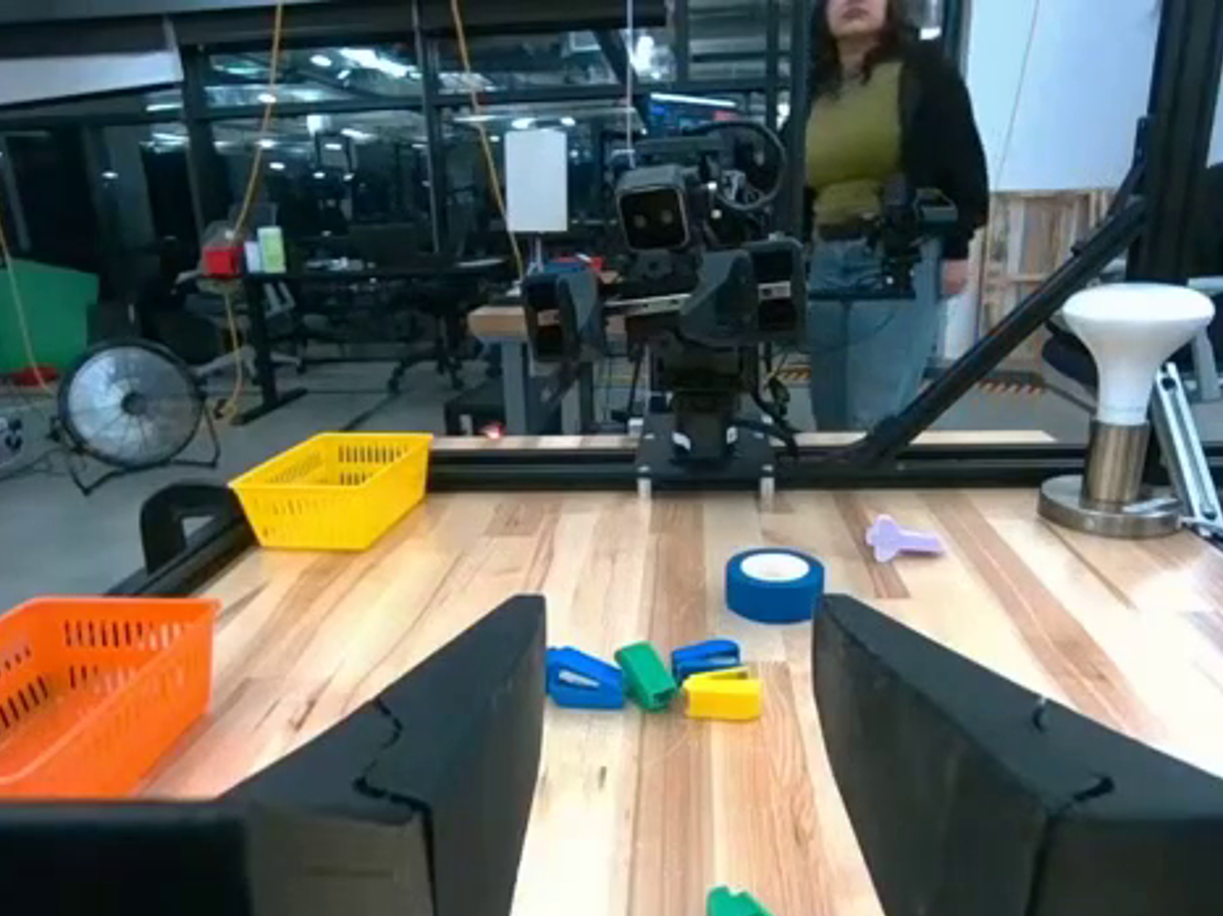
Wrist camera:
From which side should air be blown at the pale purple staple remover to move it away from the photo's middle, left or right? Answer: left
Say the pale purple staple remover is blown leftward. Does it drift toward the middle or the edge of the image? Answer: the middle
